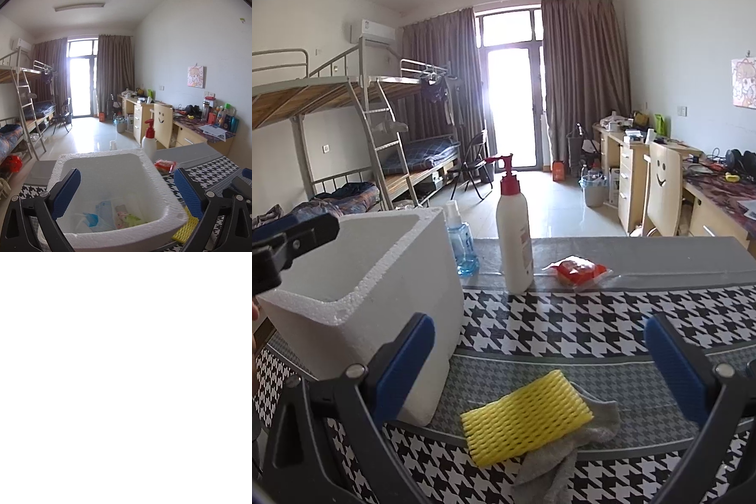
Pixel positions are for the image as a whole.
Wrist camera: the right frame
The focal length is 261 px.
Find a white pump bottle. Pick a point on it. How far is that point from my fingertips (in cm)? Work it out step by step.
Where the fingertips would meet: pixel (541, 314), depth ≈ 12.9 cm
White pump bottle: pixel (516, 242), depth ≈ 33.7 cm
Ahead = object depth - fingertip depth = 33.7 - 12.9 = 20.8 cm
Right of the fingertips ≈ -3.2 cm
Down from the fingertips ≈ -3.7 cm
Straight-line distance = √(ahead² + right² + down²) = √(20.8² + (-3.2)² + (-3.7)²) = 21.4 cm
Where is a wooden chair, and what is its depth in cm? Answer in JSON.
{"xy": [664, 186], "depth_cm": 102.3}
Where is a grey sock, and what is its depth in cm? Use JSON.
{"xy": [564, 458], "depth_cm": 16.3}
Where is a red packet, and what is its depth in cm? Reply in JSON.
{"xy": [579, 271], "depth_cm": 37.8}
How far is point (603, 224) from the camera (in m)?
2.220
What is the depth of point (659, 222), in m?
1.155
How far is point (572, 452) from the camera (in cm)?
17.0
